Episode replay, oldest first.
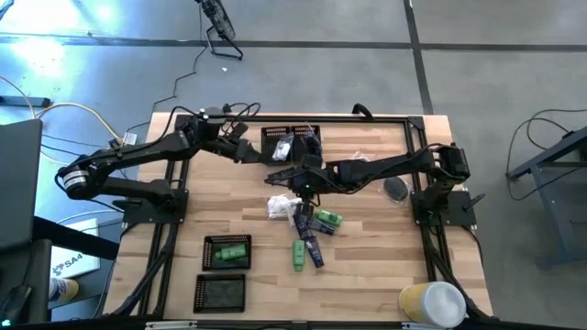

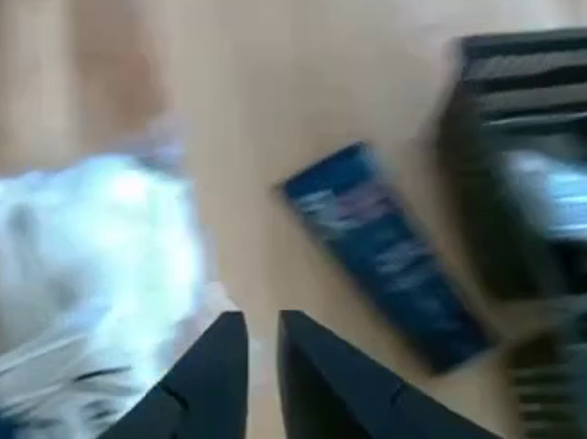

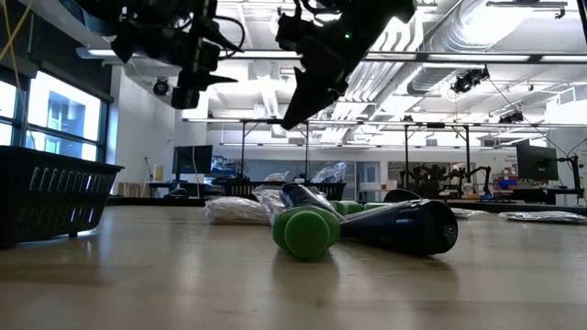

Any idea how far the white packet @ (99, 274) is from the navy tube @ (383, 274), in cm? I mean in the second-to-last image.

11.3 cm

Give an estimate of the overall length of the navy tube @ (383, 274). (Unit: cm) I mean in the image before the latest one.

10.1 cm

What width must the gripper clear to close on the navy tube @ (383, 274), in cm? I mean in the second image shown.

3.5 cm

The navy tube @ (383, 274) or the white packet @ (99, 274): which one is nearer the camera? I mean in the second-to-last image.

the white packet

